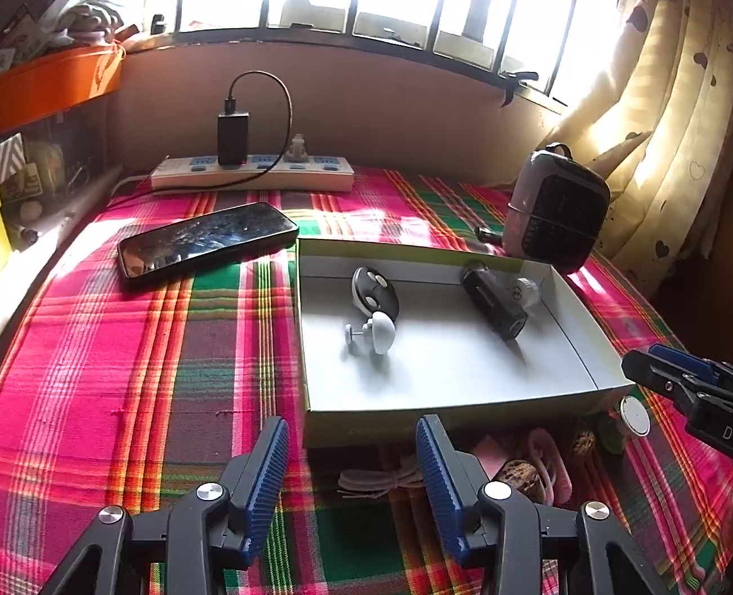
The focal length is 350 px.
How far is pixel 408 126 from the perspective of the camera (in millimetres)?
549

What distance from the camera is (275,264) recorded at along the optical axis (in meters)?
0.278

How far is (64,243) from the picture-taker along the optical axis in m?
0.268

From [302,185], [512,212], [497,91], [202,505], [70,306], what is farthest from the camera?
[497,91]

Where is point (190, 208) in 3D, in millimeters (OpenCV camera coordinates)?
(-191, -103, 340)

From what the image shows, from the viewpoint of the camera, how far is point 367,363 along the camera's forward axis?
0.212 meters

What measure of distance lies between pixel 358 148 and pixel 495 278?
38.7cm

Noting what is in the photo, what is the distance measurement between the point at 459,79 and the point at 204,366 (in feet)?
1.961

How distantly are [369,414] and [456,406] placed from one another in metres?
0.042

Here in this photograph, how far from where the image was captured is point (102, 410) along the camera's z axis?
0.482ft

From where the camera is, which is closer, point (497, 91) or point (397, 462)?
point (397, 462)

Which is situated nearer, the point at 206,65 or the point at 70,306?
the point at 70,306

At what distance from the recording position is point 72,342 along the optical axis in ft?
0.574

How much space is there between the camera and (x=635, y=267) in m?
0.746

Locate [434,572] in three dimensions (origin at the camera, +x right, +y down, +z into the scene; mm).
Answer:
(34, 125, 121)

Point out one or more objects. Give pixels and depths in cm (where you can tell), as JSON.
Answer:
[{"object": "phone", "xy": [208, 237], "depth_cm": 27.6}, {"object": "plaid bench", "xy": [86, 347], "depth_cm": 17.6}, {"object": "power strip", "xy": [250, 167], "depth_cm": 38.9}, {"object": "white cord", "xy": [379, 479]}, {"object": "box", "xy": [441, 410]}]

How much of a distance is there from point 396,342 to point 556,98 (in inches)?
27.09

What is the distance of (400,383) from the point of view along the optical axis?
0.205 m
